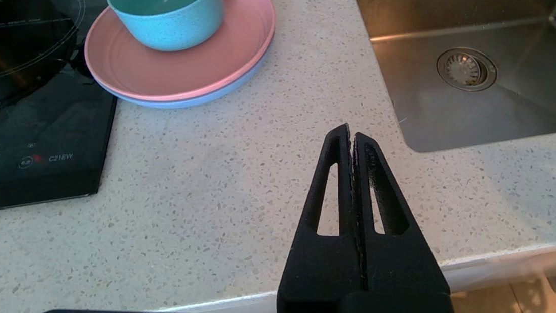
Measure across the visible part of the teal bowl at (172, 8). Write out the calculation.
Physical size ≈ 11.0 cm
Opposite edges: (111, 8), (223, 8)
Size in pixels = 223 - 111 = 112 px
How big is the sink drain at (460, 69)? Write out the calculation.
Physical size ≈ 12.0 cm
Opposite edges: (437, 69), (496, 69)
Size in pixels = 496 - 437 = 59 px
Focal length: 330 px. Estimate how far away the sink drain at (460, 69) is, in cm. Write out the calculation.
Distance from the camera = focal length * physical size / size in pixels = 330 * 12.0 / 59 = 67.1 cm
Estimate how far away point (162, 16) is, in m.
0.317
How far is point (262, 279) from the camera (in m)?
0.266
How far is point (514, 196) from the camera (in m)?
0.289
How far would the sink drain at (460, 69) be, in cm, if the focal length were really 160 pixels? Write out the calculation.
Distance from the camera = focal length * physical size / size in pixels = 160 * 12.0 / 59 = 32.5 cm
